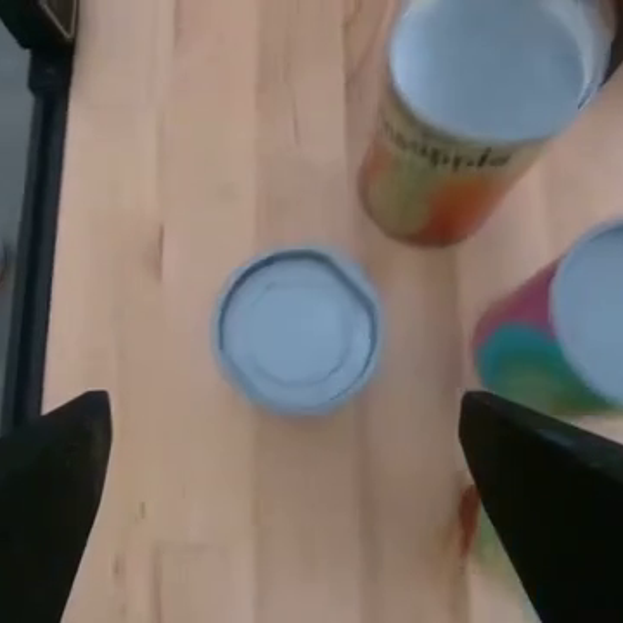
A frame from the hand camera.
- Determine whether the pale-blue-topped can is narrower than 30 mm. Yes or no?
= no
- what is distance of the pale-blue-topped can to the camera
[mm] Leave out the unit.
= 209
